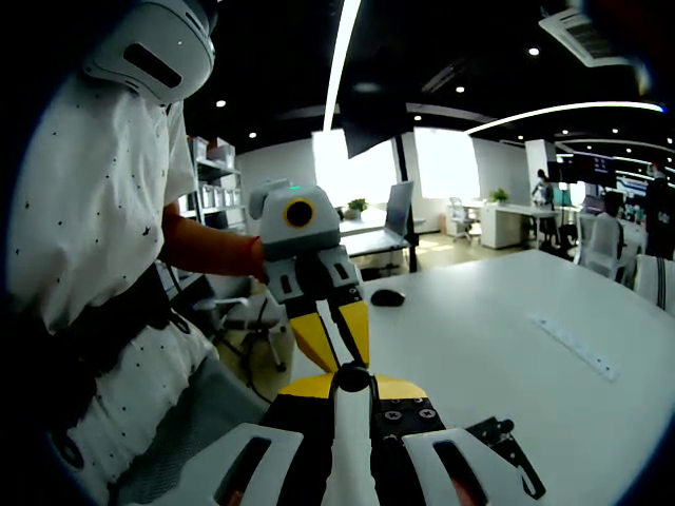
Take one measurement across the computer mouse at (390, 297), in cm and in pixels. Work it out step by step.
Physical span ≈ 9.4 cm
Endpoints: (371, 297), (404, 297)
Span in pixels = 404 - 371 = 33 px
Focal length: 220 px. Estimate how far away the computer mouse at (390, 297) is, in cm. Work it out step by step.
Depth = focal length * physical span / span in pixels = 220 * 9.4 / 33 = 62.7 cm
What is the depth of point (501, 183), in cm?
435.1
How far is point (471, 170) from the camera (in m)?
4.256
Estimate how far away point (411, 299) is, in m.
0.640
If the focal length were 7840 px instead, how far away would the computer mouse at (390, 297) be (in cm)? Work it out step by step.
Depth = focal length * physical span / span in pixels = 7840 * 9.4 / 33 = 2233.2 cm
